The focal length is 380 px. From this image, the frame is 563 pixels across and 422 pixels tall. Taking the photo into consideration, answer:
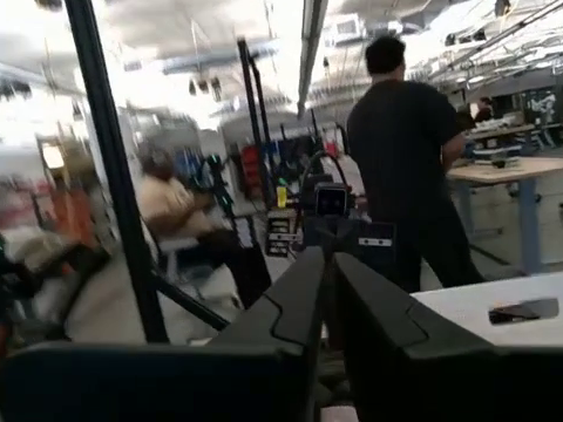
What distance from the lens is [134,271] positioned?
73.6 cm

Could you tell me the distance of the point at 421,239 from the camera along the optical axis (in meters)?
1.587

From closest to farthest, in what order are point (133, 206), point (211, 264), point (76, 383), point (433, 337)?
point (76, 383) < point (433, 337) < point (133, 206) < point (211, 264)

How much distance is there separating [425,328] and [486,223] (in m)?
4.249

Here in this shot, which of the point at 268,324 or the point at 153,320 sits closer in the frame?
the point at 268,324

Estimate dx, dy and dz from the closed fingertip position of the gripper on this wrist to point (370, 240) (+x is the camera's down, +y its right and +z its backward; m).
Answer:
(0.023, 0.113, -0.427)

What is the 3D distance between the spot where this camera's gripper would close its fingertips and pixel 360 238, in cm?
43.6

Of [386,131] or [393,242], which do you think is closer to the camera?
[393,242]

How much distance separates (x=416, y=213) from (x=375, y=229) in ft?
3.627

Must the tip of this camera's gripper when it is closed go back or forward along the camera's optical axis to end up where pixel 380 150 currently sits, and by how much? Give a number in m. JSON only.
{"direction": "forward", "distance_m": 1.471}

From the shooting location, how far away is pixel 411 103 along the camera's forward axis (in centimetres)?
150.3

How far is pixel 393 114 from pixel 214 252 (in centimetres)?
152.2

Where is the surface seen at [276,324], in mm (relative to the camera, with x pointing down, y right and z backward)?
(19, -1, -65)

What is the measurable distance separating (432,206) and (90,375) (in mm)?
1648

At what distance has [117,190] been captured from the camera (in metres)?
0.713

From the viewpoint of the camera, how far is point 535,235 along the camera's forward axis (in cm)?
280.9

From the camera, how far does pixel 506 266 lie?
2964 mm

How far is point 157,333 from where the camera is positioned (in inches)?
29.86

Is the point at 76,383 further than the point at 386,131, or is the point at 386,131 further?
the point at 386,131

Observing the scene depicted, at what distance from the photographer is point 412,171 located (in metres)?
1.539

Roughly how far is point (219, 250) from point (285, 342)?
2.525 m

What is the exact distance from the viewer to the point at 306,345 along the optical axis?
5.9 centimetres

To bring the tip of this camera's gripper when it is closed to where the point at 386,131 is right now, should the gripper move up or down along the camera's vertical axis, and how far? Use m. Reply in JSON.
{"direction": "up", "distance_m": 0.341}

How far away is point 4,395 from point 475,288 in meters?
0.485

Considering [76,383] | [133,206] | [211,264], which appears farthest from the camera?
[211,264]

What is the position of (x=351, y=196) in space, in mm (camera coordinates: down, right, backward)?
(-22, 104, -568)

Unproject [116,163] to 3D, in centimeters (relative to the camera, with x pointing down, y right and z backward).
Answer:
(-8.8, -30.4, -70.5)
